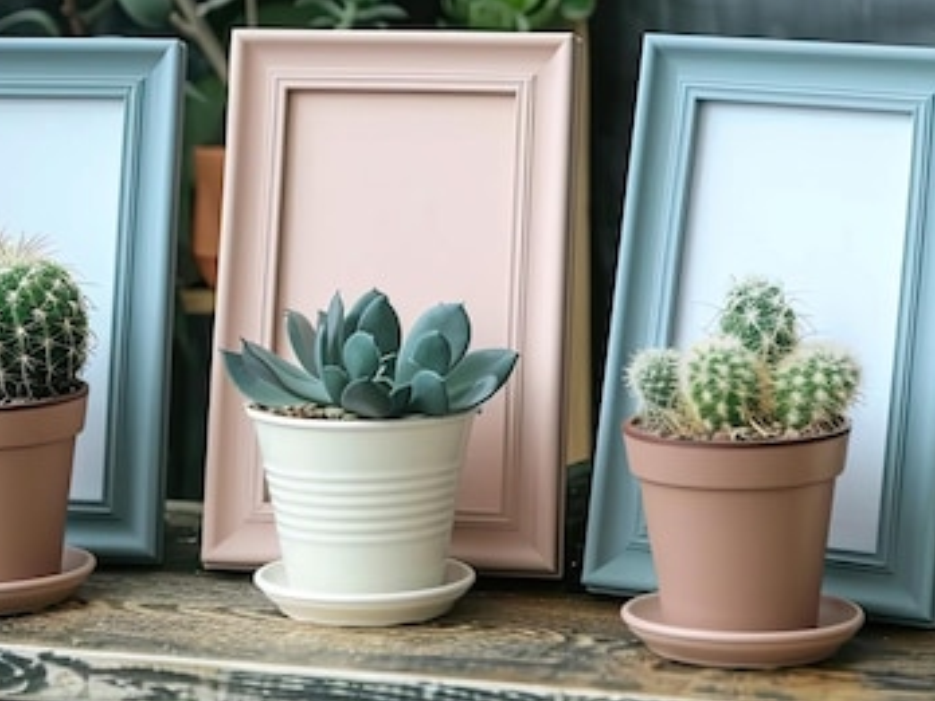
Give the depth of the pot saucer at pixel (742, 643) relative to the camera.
46.2 in.
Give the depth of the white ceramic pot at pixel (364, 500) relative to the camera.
48.5 in.
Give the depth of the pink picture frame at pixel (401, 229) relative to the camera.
52.7 in.
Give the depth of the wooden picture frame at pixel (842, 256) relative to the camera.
50.0 in.
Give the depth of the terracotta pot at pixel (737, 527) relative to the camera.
46.2 in.
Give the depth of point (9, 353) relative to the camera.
49.7 in.
